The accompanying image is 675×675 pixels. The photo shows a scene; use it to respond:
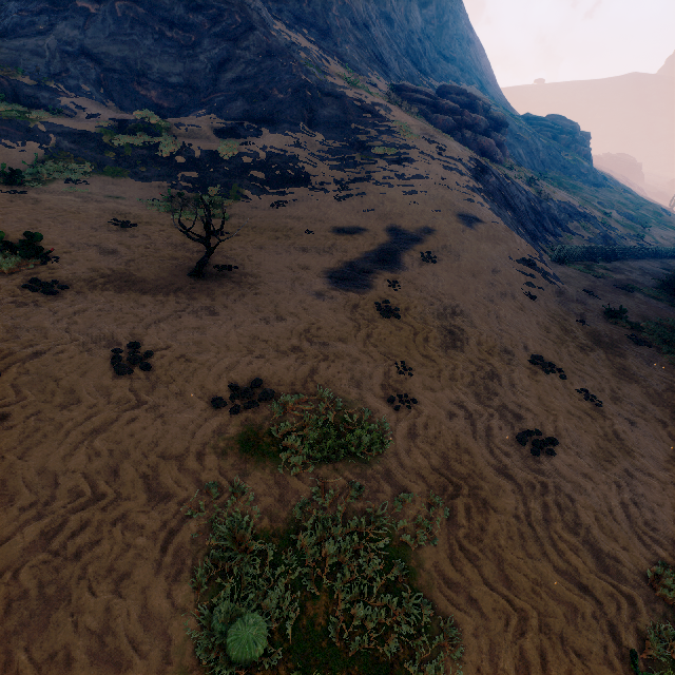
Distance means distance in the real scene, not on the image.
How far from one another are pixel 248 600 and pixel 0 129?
21.5 meters

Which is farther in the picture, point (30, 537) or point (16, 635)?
point (30, 537)

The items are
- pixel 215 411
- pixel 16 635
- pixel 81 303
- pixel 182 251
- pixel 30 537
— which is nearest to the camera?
pixel 16 635

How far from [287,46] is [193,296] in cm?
2349

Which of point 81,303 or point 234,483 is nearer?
point 234,483

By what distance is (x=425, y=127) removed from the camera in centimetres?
2206

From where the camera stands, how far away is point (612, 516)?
4.62m

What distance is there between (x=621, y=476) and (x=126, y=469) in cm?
708

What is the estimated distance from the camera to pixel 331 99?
68.0 feet

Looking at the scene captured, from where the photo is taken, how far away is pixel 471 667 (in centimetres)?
289

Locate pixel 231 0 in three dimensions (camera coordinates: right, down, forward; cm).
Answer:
(-674, -2144, 2147)

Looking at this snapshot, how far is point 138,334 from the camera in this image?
5961 mm

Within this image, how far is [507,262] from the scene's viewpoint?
12.9 metres

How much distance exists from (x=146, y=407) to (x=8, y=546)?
187cm

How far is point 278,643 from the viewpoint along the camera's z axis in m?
2.77

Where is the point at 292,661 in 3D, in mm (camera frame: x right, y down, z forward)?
(-357, 2584, 2689)

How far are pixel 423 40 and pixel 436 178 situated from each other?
51.0m

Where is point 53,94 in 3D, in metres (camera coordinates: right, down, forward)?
(-14.62, -12.50, 17.36)

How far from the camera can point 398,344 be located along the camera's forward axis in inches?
294

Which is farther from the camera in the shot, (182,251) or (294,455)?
(182,251)

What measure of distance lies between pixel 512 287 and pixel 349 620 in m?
11.1

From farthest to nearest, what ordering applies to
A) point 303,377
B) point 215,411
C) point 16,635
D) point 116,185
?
point 116,185, point 303,377, point 215,411, point 16,635

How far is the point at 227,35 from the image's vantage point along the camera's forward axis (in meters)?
21.1
